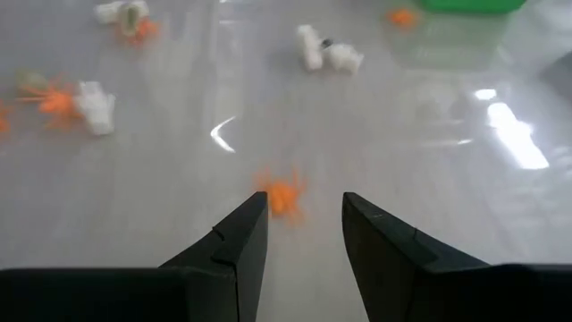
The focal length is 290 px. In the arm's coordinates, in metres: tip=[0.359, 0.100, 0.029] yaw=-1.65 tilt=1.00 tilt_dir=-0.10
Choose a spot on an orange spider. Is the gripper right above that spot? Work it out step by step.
Orange spider: pixel (283, 197)
Spot straight below the gripper: (304, 242)
Gap right in the picture ≈ -0.010 m
Gap up in the picture ≈ 0.023 m
Picture right, in the arm's axes = (cos(yaw), sin(yaw)) = (cos(-1.65), sin(-1.65)) = (-0.079, -0.997)
Picture up, in the arm's axes = (-sin(yaw), cos(yaw)) = (0.997, -0.079)
Move = gap right · picture right + gap up · picture up = -0.010 · (-0.079, -0.997) + 0.023 · (0.997, -0.079) = (0.024, 0.008) m
New position = tip + move = (0.359, 0.100) + (0.024, 0.008) = (0.383, 0.108) m
Distance to move = √(0.024² + 0.008²) = 0.025 m
Lined up (within 0.02 m)? 0.025 ≥ 0.02, so no
